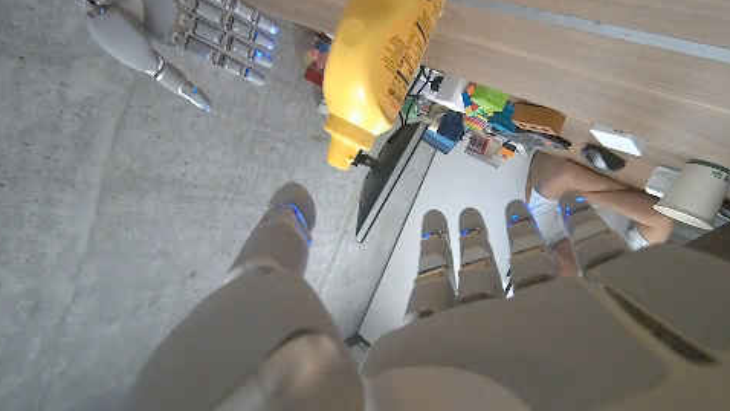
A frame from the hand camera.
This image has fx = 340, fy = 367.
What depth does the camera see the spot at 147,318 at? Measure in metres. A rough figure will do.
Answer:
roughly 1.16 m
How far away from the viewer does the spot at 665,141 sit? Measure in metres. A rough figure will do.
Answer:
roughly 0.44 m
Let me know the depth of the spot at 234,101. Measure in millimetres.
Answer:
roughly 1078 mm
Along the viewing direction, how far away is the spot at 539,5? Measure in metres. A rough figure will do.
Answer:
roughly 0.30 m
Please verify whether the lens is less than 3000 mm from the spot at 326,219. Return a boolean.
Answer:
true
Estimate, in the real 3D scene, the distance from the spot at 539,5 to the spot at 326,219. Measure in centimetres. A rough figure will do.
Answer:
roughly 149 cm
